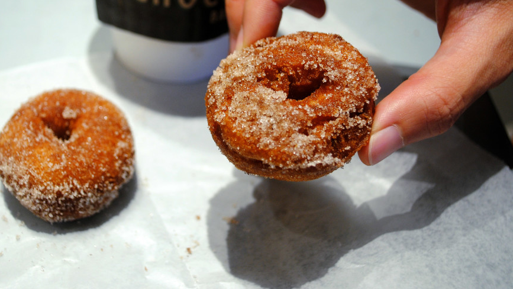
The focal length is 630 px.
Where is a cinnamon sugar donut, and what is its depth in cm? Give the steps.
Position in the image: (292, 106)
Edges: (208, 122), (378, 87)
Apparent size = √((378 − 208)² + (122 − 87)²) = 174 px
Physical size ≈ 5.9 cm
Distance from the camera = focal length × physical size / apparent size = 630 × 5.9 / 174 = 21.4 cm
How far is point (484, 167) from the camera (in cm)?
28.2
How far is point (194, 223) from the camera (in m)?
0.26
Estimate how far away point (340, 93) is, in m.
0.21
